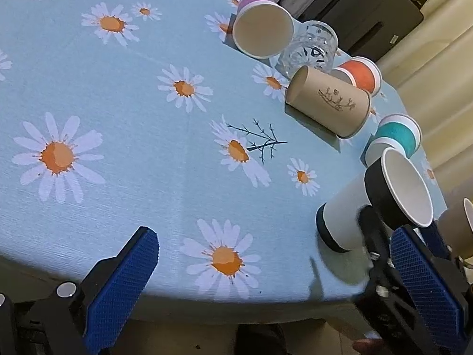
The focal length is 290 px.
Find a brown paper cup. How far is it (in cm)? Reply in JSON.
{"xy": [331, 102], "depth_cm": 32.4}
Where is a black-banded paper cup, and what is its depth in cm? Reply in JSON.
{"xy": [391, 185], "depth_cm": 20.3}
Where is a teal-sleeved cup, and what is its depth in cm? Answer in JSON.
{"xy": [399, 131], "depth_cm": 38.6}
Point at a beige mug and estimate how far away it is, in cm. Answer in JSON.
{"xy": [459, 225], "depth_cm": 38.3}
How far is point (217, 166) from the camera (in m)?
0.231
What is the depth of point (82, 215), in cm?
14.3
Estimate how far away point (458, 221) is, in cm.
38.7
